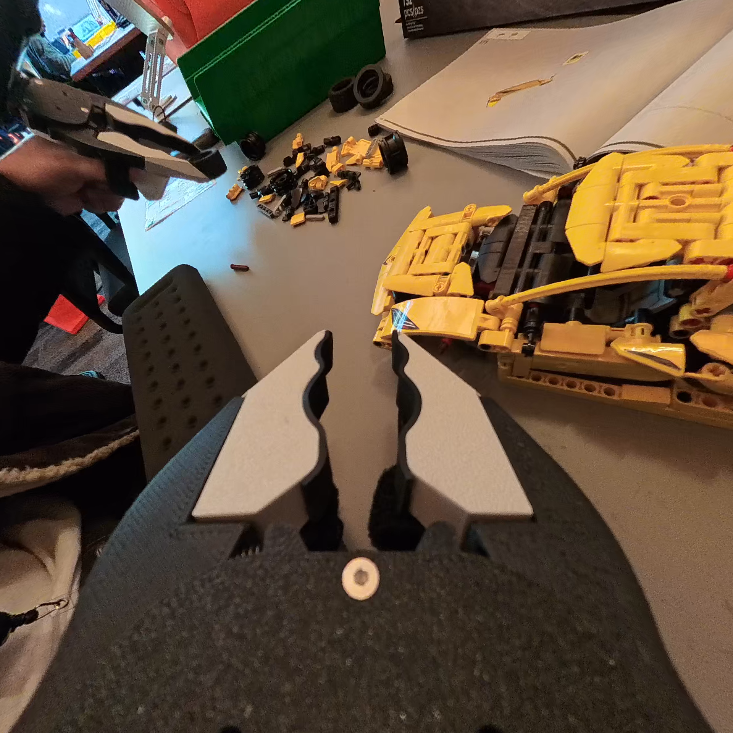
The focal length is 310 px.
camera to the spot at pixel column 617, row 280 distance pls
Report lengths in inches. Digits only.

4.6

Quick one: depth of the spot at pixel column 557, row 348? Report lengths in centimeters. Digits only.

13.8

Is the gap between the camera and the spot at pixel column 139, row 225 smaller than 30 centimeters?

No.

